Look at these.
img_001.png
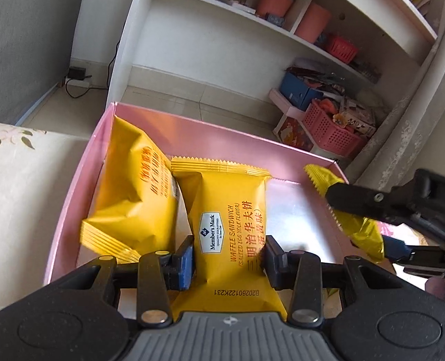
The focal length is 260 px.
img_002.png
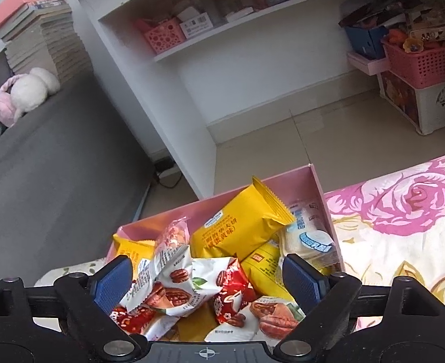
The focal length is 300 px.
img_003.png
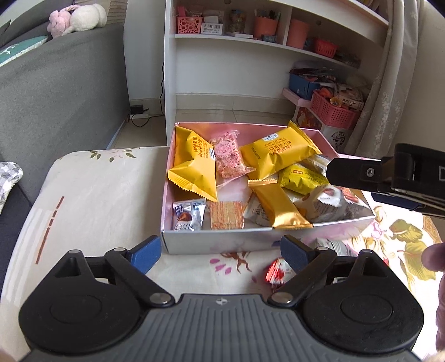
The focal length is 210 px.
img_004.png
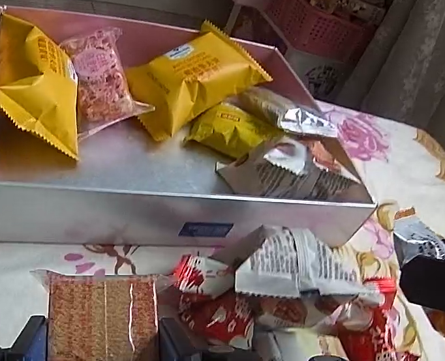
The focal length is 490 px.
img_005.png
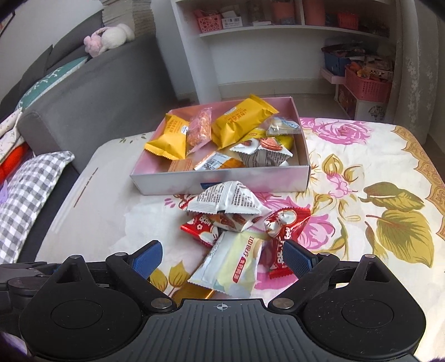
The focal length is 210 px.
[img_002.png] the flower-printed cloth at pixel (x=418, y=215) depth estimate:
246 mm
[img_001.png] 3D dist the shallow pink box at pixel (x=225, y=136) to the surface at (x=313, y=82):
830 mm
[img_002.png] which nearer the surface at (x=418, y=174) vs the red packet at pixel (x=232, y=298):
the red packet at pixel (x=232, y=298)
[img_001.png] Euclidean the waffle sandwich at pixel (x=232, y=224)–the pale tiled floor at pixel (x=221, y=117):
973 mm
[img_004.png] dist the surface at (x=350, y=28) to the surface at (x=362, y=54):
97 mm
